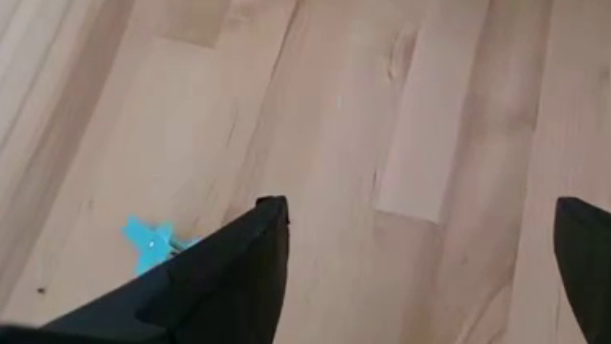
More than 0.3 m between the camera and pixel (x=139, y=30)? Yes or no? yes
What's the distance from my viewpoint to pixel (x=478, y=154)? 0.339 m
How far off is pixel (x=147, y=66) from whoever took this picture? 0.385 m
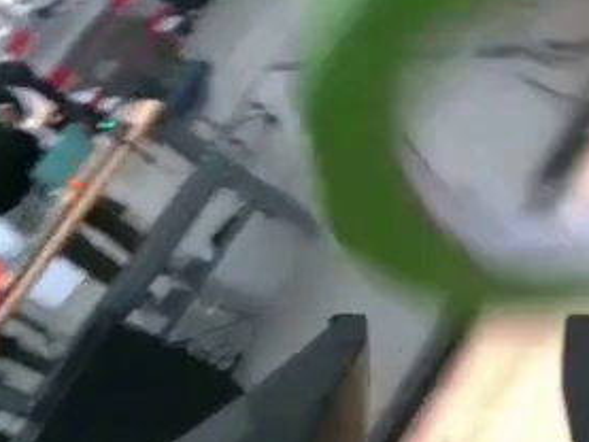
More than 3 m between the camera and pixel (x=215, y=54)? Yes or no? yes
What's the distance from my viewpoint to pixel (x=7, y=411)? 2.874 m
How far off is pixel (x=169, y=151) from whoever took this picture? 2.903 m
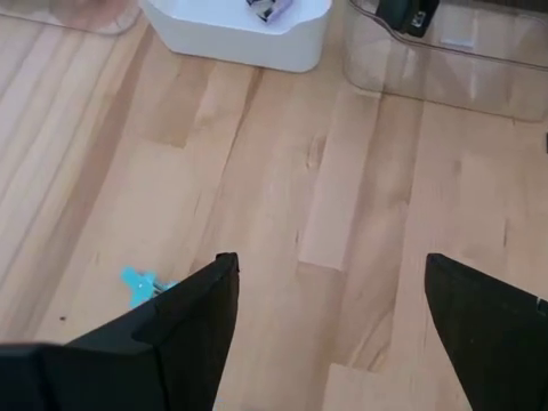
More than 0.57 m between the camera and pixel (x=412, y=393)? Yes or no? no
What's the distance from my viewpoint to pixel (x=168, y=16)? 0.366 m
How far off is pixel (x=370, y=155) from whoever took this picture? 0.368 m
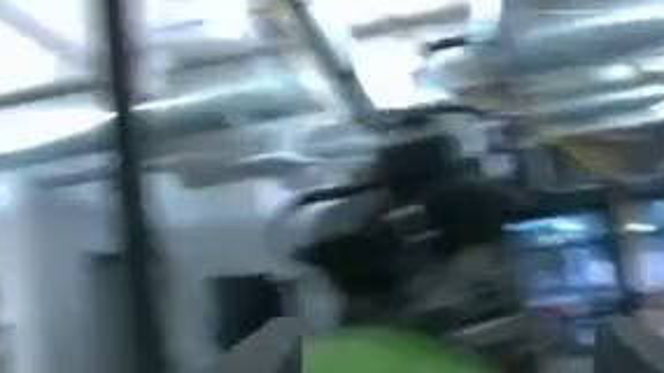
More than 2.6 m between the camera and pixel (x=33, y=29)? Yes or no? yes
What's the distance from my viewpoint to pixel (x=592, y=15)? 3.928 m
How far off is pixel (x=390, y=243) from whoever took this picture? 0.417 m
